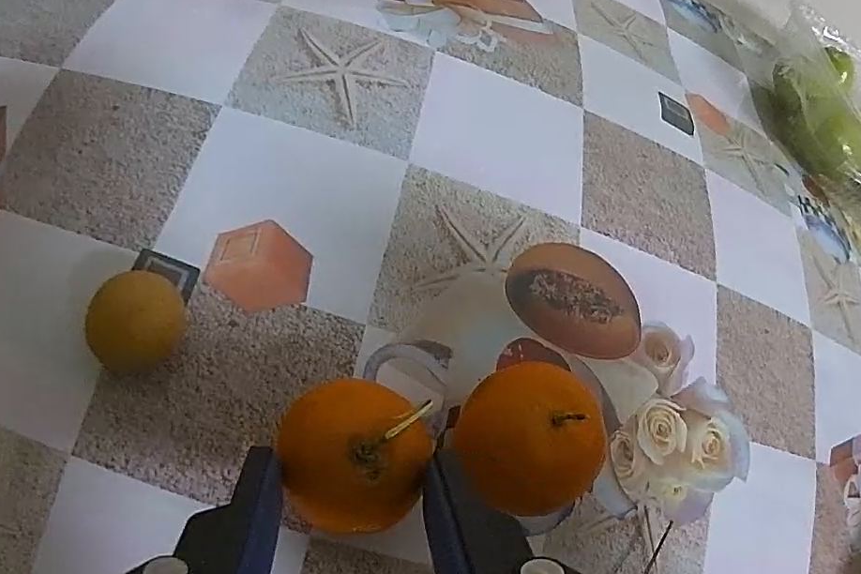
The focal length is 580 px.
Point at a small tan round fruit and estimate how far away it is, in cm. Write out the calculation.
Position in the image: (137, 320)
Edges: (108, 279), (160, 364)
Span in pixels = √((160 - 108)² + (364 - 279)²) = 100 px
Physical span ≈ 2.5 cm
Distance from the camera = focal length × physical span / span in pixels = 580 × 2.5 / 100 = 14.5 cm
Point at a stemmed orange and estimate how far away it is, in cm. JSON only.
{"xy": [351, 454], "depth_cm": 12.0}
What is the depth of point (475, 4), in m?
0.240
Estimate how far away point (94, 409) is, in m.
0.143
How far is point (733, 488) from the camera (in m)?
0.166
